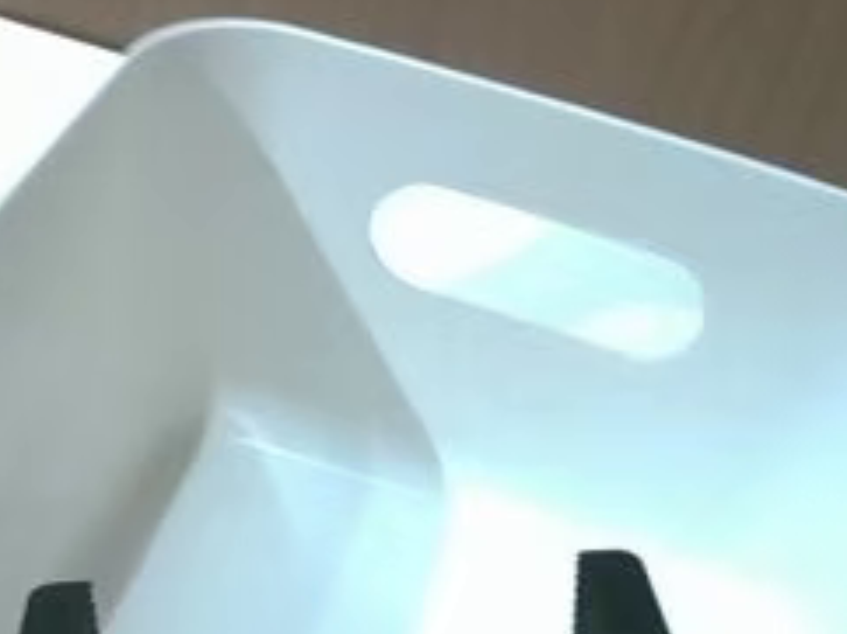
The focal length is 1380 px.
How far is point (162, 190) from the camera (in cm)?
31.6
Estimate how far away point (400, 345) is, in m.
0.342
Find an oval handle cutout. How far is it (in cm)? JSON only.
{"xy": [470, 250], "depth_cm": 32.0}
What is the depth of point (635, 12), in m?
0.445
